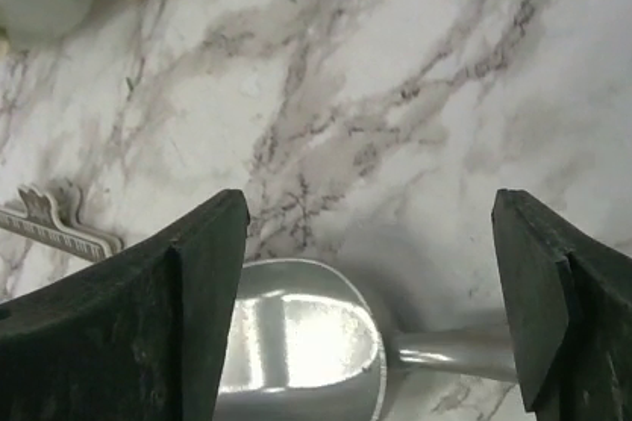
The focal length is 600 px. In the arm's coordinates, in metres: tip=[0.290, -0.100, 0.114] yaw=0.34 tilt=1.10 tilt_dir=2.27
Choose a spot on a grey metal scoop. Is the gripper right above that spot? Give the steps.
Grey metal scoop: at (306, 361)
Where the gripper would land: (525, 197)
Error right in the picture: about -0.107 m
Error up in the picture: about -0.077 m
Picture right, in the arm's axes = (cos(yaw), sin(yaw)) = (cos(0.34), sin(0.34)) = (0.943, 0.333)
Picture up, in the arm's axes = (-sin(yaw), cos(yaw)) = (-0.333, 0.943)
Move = error right * picture right + error up * picture up = -0.107 * (0.943, 0.333) + (-0.077) * (-0.333, 0.943) = (-0.075, -0.108) m
Goal = tip + move = (0.290, -0.100) + (-0.075, -0.108) = (0.215, -0.208) m
Distance to move = sqrt((-0.075)^2 + (-0.108)^2) = 0.131 m
Lined up (within 0.02 m)? 0.131 >= 0.02, so no
